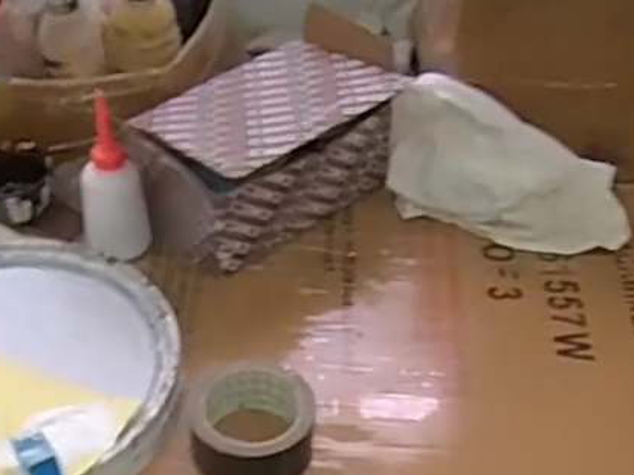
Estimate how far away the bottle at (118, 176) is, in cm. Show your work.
Edges: (97, 92), (121, 260)
Actual span: about 15.9 cm
Span in the image = sqrt((121 - 97)^2 + (260 - 92)^2) = 170 px
Focal length: about 920 px
Distance = focal length * actual span / span in the image = 920 * 15.9 / 170 = 86.0 cm
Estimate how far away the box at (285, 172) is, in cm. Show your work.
Edges: (207, 191), (406, 77)
Actual span: about 22.8 cm
Span in the image = sqrt((406 - 207)^2 + (191 - 77)^2) = 229 px
Distance = focal length * actual span / span in the image = 920 * 22.8 / 229 = 91.6 cm
